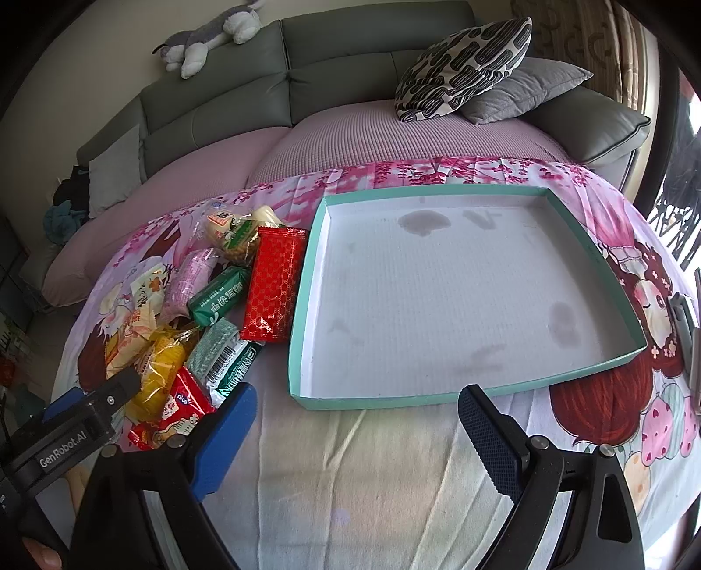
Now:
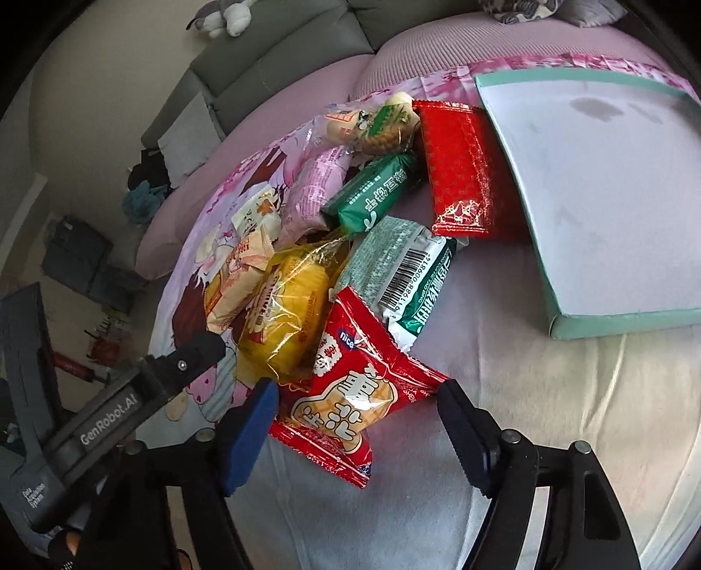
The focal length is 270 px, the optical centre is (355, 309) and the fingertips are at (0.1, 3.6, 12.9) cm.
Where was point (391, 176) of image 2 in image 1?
[231, 287]
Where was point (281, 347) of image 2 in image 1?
[152, 395]
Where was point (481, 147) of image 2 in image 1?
[292, 272]
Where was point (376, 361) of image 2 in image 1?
[199, 413]
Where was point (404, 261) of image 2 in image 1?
[222, 353]
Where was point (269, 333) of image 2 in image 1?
[145, 385]
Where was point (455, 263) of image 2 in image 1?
[260, 355]
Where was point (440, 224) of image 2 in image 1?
[246, 331]
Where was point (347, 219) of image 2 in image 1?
[198, 316]
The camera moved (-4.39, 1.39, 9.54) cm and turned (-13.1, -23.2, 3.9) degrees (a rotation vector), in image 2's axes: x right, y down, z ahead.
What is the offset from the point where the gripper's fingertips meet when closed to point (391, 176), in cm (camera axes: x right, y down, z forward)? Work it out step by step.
In image 1: (231, 287)
Lens distortion: too large to triangulate
Estimated depth ≈ 16.2 cm
Right of the camera ≈ 2.3 cm
Down from the camera ≈ -8.8 cm
From the fingertips = (right, down, depth) - fingertips = (2.3, -8.8, 16.2) - (0.1, 3.6, 12.9) = (2.2, -12.4, 3.3) cm
Would closing now pinch that exact spot? no
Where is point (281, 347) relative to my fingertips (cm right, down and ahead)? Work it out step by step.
In image 1: (152, 395)
Lens distortion: too large to triangulate
Estimated depth ≈ 14.6 cm
Right of the camera = (x - centre x) * depth / focal length = (281 - 355) * 14.6 / 270 = -4.0 cm
Down from the camera = (y - centre y) * depth / focal length = (347 - 309) * 14.6 / 270 = 2.1 cm
From the fingertips = (right, down, depth) - fingertips = (-4.0, 2.1, 14.6) - (0.1, 3.6, 12.9) = (-4.1, -1.5, 1.7) cm
Would closing now pinch that exact spot? no
